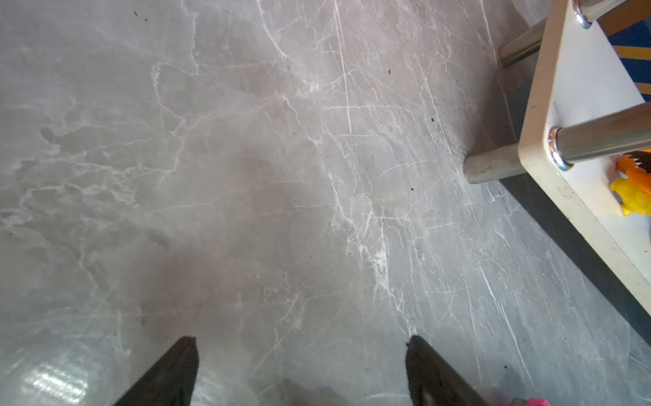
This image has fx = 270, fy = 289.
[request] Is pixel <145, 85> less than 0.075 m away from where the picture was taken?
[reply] no
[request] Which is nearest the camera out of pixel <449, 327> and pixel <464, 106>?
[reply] pixel <449, 327>
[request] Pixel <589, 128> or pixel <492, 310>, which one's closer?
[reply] pixel <589, 128>
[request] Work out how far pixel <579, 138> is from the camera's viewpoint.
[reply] 0.193 m
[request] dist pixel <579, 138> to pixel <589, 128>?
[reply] 0.007 m
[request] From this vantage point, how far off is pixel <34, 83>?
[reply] 0.110 m
